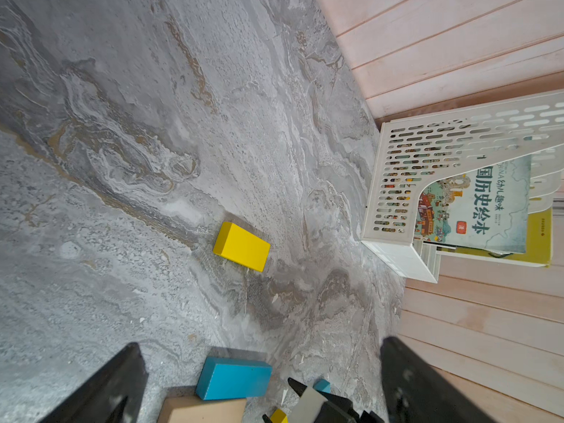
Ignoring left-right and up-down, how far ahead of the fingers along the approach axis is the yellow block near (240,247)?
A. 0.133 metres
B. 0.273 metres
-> A
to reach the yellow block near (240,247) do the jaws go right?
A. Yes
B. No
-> B
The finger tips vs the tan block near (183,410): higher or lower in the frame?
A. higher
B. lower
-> A
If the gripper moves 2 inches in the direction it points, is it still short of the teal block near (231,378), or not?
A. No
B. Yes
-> B
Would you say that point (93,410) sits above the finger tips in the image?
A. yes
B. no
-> B
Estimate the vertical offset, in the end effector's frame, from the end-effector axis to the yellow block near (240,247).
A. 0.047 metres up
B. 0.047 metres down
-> B
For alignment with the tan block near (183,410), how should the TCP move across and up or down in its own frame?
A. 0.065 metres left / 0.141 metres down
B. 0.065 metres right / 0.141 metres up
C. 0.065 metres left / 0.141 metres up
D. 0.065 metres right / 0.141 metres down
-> A
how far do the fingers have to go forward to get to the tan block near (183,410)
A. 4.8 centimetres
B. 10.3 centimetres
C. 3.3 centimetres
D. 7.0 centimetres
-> A
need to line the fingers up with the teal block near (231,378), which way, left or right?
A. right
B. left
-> B
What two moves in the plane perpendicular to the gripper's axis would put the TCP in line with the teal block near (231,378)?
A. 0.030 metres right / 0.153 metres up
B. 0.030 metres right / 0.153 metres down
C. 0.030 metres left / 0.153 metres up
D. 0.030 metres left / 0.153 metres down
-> D
